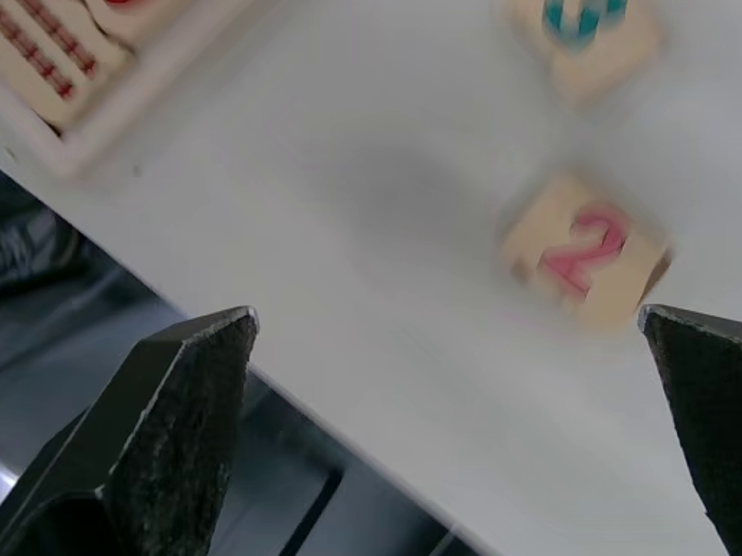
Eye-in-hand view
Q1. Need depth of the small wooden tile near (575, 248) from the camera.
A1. Around 14.1cm

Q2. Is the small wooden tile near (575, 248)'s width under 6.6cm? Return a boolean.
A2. True

